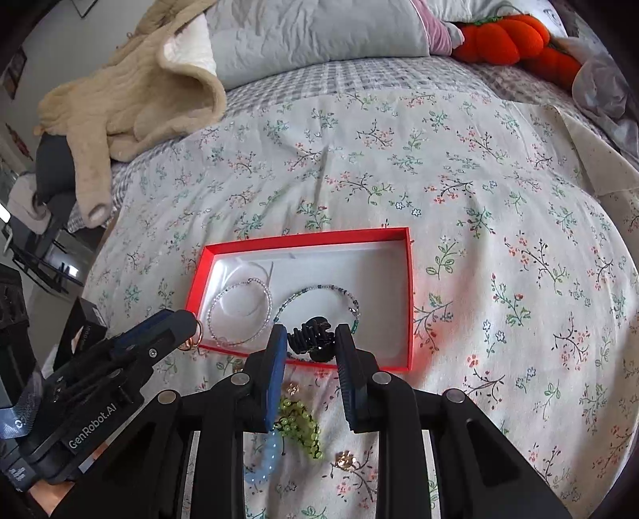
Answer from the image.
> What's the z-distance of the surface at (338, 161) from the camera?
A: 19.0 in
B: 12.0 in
B: 12.0 in
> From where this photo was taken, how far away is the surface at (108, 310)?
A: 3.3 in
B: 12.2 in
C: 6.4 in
B: 12.2 in
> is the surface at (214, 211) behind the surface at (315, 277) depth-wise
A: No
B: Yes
B: Yes
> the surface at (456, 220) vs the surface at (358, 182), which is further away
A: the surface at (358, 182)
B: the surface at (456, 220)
A: the surface at (358, 182)
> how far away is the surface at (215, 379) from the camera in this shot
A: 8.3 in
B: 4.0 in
A: 8.3 in
